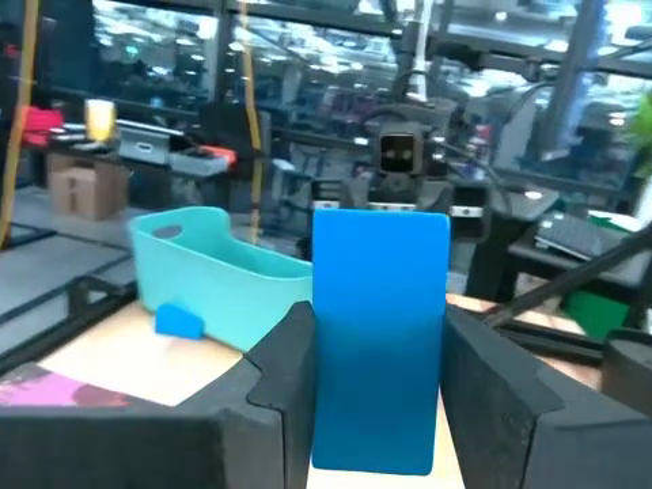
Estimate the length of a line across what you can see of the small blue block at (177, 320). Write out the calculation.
Physical size ≈ 5.9 cm
Opposite edges: (157, 317), (202, 325)
Apparent size = √((202 − 157)² + (325 − 317)²) = 46 px
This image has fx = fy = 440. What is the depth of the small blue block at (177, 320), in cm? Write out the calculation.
Depth = focal length × physical size ÷ apparent size = 440 × 5.9 ÷ 46 = 56.4 cm
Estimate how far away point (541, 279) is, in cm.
100.1
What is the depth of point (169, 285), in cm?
56.2
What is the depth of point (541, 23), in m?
3.04
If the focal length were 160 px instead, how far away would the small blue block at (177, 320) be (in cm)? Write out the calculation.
Depth = focal length × physical size ÷ apparent size = 160 × 5.9 ÷ 46 = 20.5 cm
